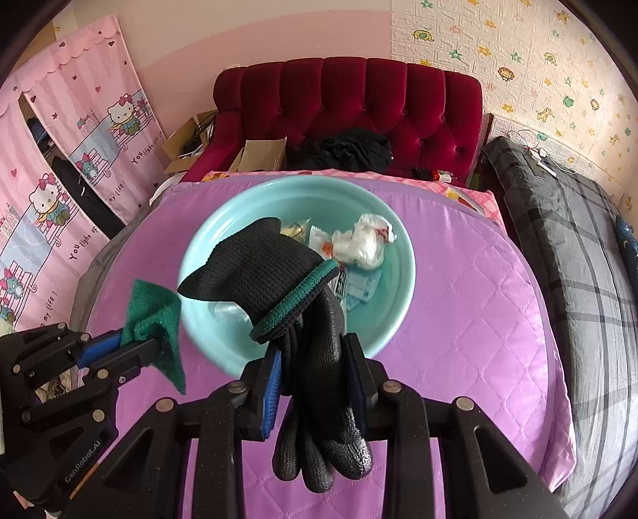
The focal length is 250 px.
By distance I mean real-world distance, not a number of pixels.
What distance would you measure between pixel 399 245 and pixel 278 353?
0.660 ft

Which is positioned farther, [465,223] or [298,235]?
[465,223]

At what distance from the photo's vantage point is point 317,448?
0.096 metres

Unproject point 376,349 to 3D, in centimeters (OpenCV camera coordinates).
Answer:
(5.4, 6.3, 20.3)

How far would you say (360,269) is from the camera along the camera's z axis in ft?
1.003

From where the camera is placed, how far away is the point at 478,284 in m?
0.307

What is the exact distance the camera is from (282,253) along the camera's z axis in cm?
11.2

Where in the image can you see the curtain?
(79, 160)

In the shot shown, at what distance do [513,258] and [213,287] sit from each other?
17.20 inches

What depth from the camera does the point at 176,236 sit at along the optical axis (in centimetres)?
41.9

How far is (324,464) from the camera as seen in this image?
93mm

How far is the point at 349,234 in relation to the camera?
290 millimetres

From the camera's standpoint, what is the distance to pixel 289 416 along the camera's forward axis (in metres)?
0.103

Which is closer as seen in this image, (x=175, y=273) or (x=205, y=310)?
(x=205, y=310)

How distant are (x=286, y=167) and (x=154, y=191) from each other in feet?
3.157

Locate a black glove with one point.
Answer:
(278, 271)

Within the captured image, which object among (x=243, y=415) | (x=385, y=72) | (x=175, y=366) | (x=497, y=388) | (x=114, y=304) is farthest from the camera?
(x=385, y=72)

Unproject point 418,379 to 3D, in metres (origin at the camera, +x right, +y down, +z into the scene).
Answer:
(0.127, 0.125, 0.262)

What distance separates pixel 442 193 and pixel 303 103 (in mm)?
794
